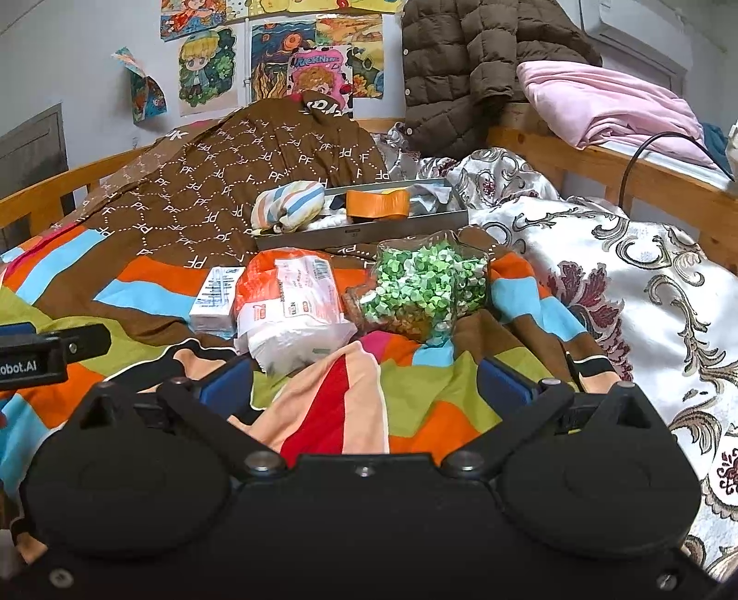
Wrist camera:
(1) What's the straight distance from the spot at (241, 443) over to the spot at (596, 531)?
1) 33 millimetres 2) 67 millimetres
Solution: 2)
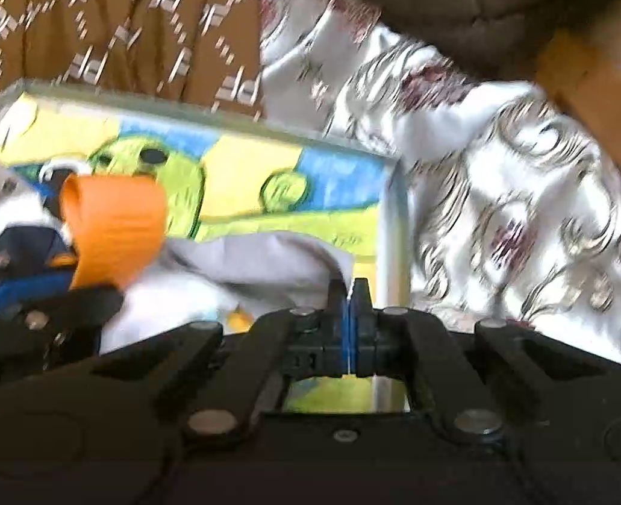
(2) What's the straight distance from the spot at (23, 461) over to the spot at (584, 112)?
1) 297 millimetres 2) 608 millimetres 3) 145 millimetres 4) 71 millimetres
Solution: 2)
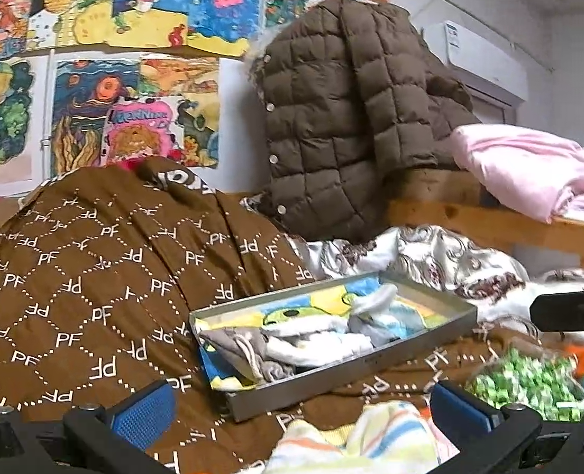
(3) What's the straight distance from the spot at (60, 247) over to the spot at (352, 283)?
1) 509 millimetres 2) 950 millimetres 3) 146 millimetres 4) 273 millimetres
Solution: 1)
